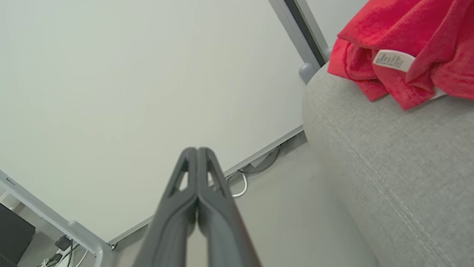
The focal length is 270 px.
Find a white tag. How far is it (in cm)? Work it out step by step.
Pixel: (393, 59)
Edges: (376, 55), (411, 64)
Span in the image = sqrt((411 - 376)^2 + (64 - 55)^2) = 36 px
Physical span ≈ 2.9 cm
Distance = focal length * physical span / span in the image = 270 * 2.9 / 36 = 21.8 cm
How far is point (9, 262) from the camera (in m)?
1.796
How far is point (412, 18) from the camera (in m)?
0.204
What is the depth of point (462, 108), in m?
0.214
